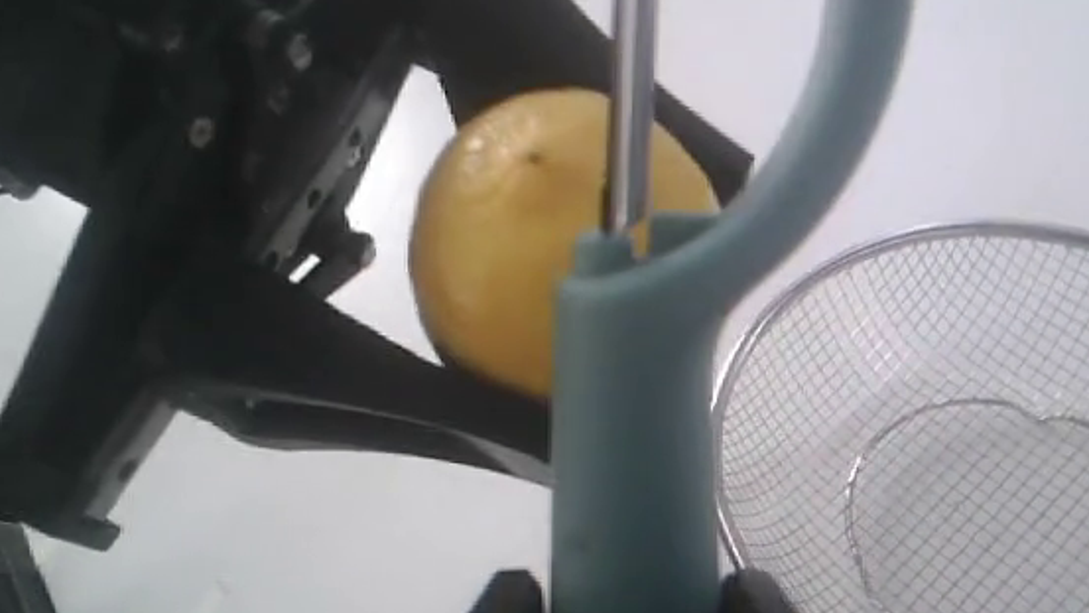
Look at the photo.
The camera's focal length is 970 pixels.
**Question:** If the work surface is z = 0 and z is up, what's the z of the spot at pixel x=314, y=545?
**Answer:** 0.0 centimeters

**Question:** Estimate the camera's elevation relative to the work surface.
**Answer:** 37.9 centimeters

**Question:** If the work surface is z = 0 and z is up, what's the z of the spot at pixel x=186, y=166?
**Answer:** 27.7 centimeters

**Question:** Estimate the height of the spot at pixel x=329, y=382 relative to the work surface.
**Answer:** 25.3 centimeters

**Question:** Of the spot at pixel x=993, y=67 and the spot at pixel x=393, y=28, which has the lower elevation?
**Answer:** The spot at pixel x=993, y=67

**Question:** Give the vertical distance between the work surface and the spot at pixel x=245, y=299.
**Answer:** 26.3 centimeters

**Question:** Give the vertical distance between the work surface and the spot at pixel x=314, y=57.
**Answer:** 27.7 centimeters

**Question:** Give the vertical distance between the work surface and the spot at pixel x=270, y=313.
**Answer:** 26.1 centimeters

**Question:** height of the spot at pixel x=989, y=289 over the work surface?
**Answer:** 4.0 centimeters

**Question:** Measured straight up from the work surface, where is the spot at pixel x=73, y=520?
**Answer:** 24.6 centimeters

